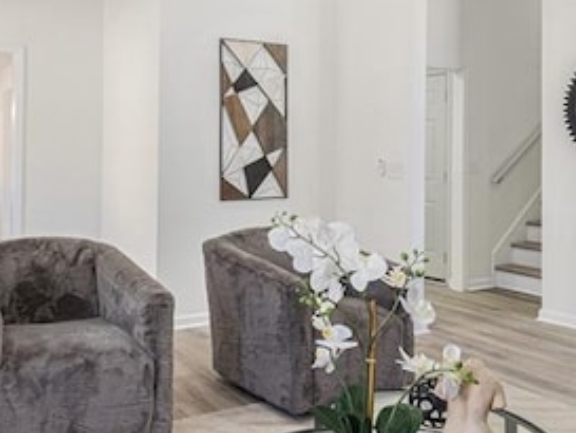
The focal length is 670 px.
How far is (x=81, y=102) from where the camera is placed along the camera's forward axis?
527 cm

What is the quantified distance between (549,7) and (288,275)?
127 inches

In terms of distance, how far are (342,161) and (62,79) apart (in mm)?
2385

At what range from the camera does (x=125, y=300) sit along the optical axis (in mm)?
2782

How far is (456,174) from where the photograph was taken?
639 centimetres

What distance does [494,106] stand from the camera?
21.3 ft

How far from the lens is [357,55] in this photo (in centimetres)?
541

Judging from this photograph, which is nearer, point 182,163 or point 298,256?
point 298,256

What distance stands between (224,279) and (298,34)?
2629mm

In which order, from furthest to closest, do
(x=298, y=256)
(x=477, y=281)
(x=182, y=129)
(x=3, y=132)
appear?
(x=3, y=132) → (x=477, y=281) → (x=182, y=129) → (x=298, y=256)

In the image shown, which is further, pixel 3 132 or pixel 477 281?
pixel 3 132

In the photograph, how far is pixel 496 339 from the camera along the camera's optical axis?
468 cm

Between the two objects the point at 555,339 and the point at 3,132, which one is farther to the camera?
the point at 3,132

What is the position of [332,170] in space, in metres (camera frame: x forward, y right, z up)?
(5.58, 0.34, 0.39)

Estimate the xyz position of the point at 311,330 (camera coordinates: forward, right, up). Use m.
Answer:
(3.12, 0.09, -0.51)

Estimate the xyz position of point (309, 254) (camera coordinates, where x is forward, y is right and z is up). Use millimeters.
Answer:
(1479, 40, -80)

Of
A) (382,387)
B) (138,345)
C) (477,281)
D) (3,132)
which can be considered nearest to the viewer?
(138,345)

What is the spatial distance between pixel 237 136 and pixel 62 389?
9.20 feet

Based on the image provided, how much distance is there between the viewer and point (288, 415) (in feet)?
10.5

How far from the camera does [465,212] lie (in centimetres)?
635

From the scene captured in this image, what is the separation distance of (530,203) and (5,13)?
5.05 m

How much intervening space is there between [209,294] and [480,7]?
414 centimetres

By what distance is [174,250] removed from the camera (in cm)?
470
